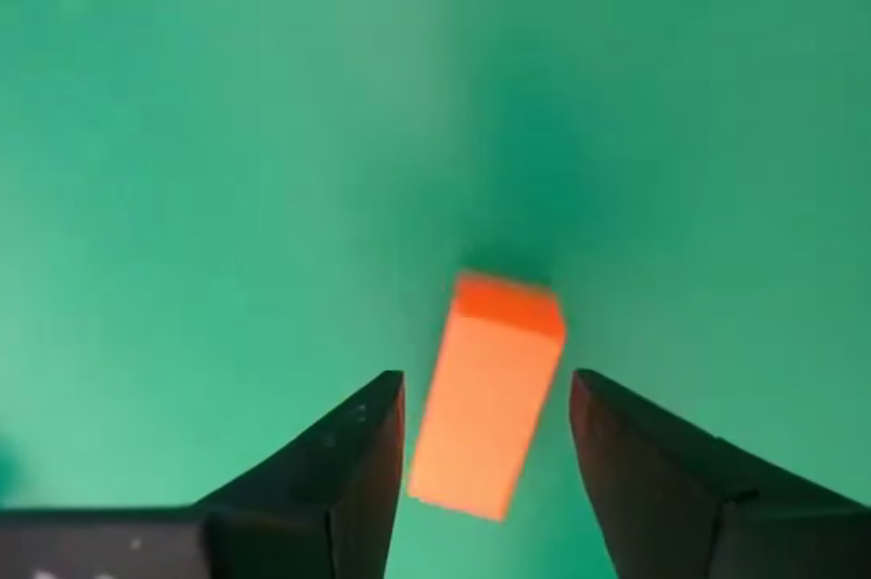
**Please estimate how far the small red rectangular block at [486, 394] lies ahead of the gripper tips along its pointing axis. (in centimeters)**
1.7 cm.

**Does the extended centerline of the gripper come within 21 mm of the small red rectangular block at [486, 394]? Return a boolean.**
true

